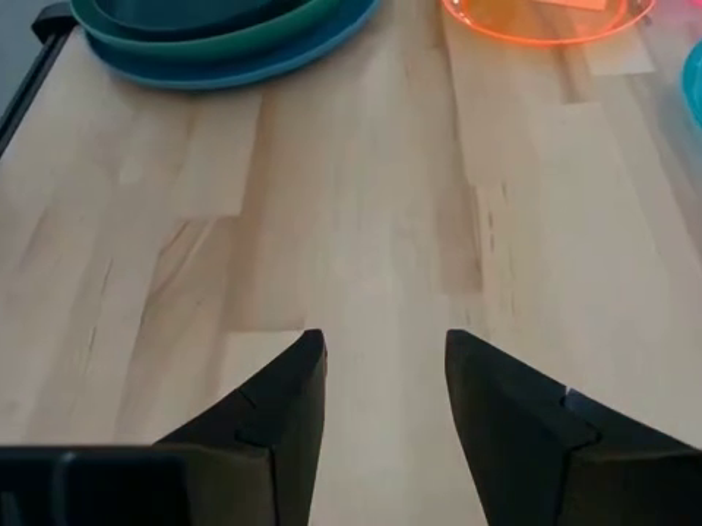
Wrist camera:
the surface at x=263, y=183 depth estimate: 0.306m
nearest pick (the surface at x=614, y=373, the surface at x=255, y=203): the surface at x=614, y=373
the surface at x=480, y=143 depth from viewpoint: 0.303m
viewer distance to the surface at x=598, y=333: 0.229m
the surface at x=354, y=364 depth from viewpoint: 0.235m
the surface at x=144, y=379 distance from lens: 0.243m
